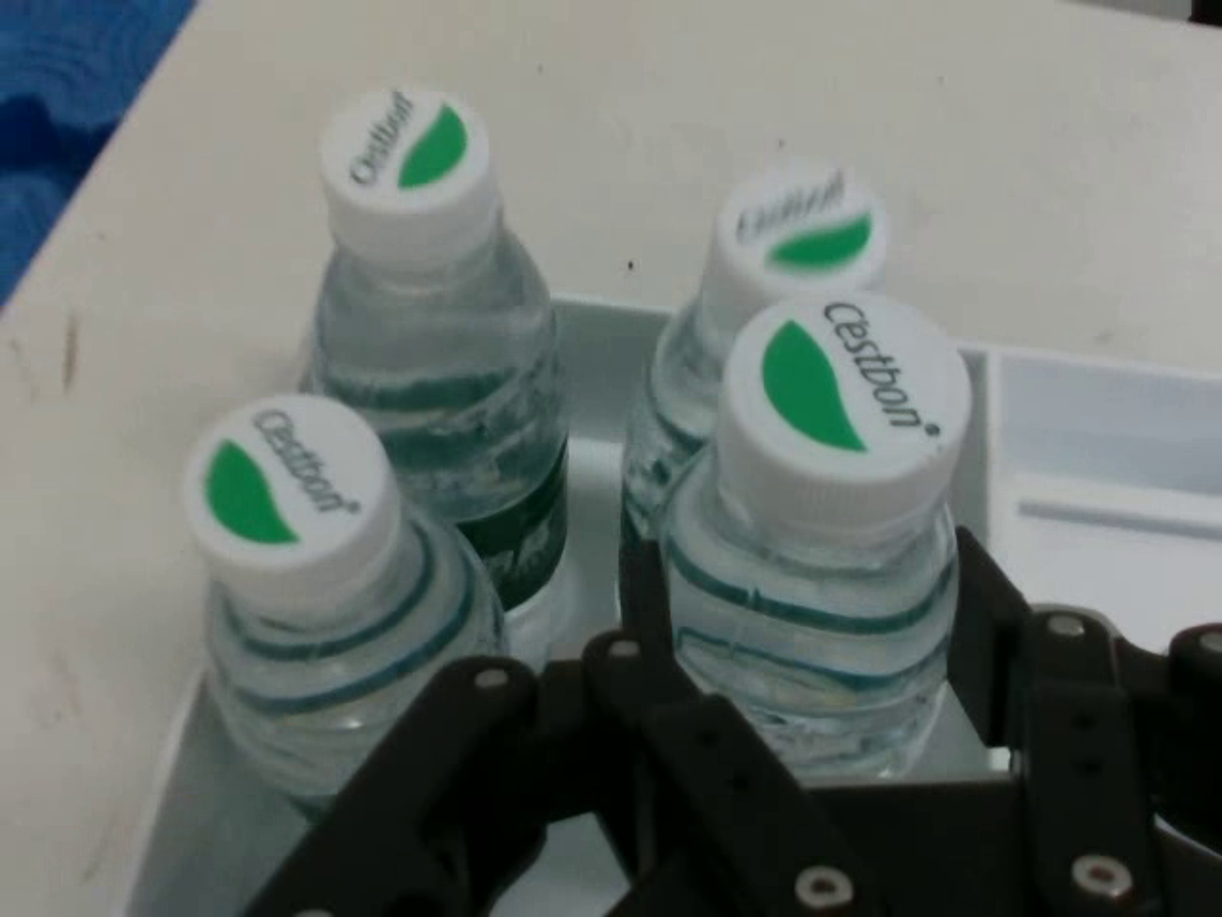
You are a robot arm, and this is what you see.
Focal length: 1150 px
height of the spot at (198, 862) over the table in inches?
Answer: 1.8 in.
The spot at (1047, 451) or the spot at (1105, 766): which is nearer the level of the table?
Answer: The spot at (1047, 451).
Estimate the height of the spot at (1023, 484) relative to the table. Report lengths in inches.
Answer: 3.3 in.
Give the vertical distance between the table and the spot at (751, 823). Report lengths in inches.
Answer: 9.6 in.
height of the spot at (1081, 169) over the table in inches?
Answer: 0.0 in.
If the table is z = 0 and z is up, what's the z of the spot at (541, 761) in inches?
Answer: 8.2 in.
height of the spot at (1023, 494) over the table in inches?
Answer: 3.3 in.
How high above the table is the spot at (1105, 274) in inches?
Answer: 0.0 in.
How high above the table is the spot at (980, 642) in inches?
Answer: 7.4 in.
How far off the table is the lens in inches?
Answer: 13.6 in.
